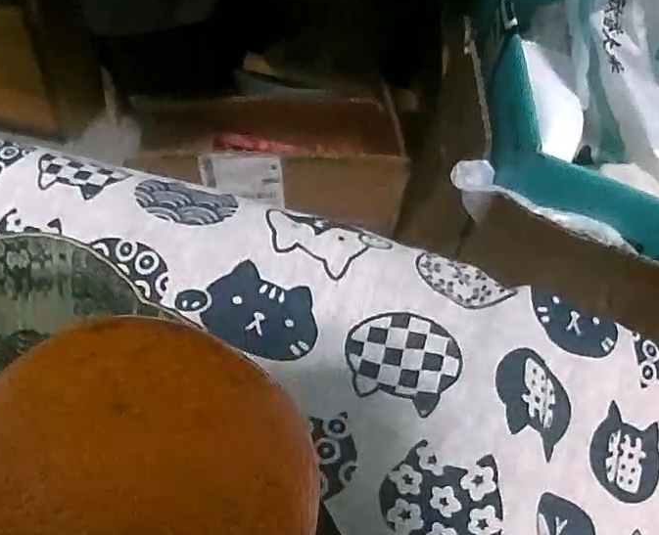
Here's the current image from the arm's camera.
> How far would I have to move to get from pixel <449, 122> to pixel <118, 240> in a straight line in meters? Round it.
0.33 m
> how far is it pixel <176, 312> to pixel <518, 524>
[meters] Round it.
0.13 m
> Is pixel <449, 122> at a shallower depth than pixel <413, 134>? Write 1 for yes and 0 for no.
1
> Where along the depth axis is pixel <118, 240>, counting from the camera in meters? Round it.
0.21 m
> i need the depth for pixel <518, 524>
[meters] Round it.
0.17 m
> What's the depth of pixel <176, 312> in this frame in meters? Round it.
0.20 m
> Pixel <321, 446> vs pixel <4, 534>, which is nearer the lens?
pixel <4, 534>
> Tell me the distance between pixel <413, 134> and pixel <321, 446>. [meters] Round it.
0.46 m
